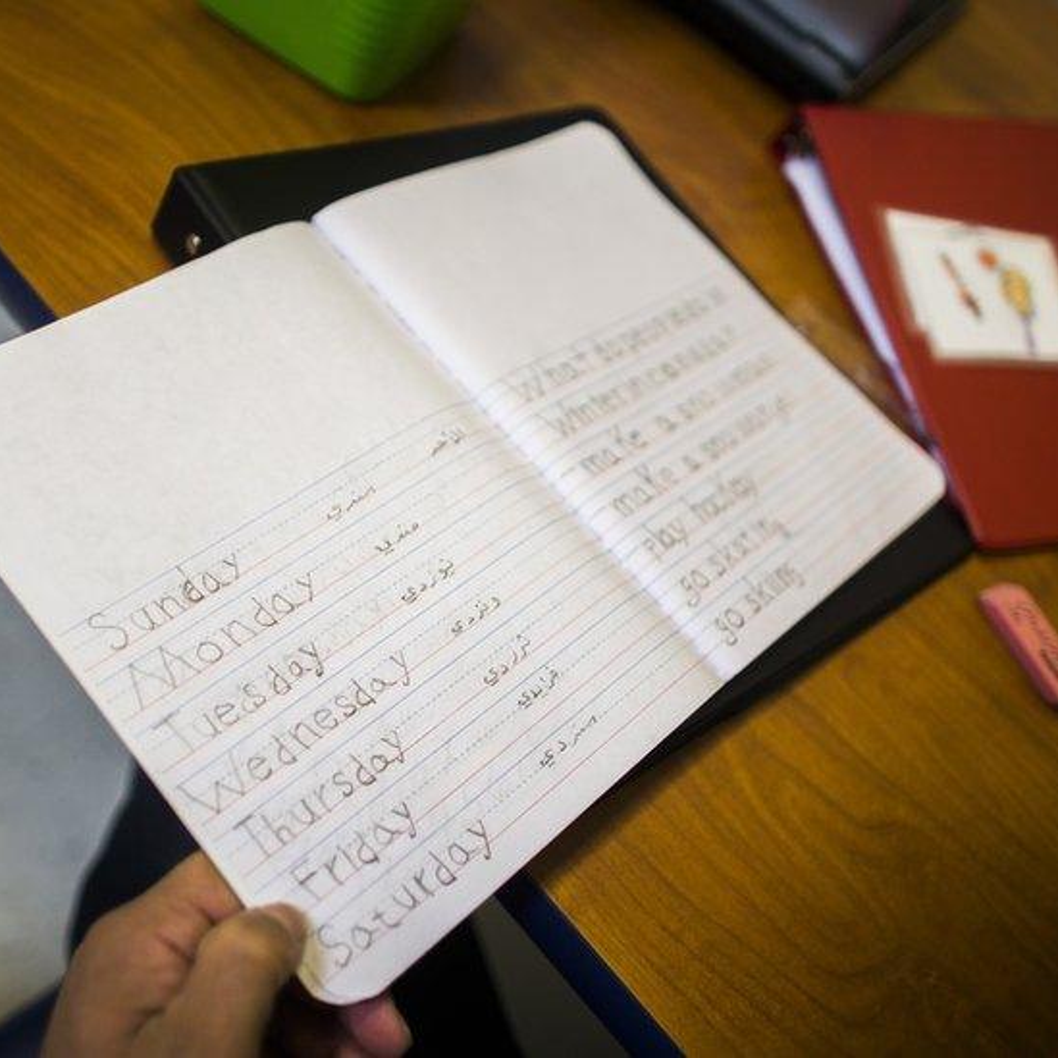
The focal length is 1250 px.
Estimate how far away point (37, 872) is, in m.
0.757
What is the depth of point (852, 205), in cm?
58.6
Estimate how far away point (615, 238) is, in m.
0.512
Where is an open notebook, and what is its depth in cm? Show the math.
Position in the image: (415, 525)
Endpoints: (29, 609), (877, 417)
Size in the image = sqrt((877 - 29)**2 + (609 - 417)**2) = 869 px
True size ~ 27.7 cm
Depth = focal length * true size / size in the image = 1250 * 27.7 / 869 = 39.8 cm
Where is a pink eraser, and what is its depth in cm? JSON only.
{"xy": [1037, 646], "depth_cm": 49.9}
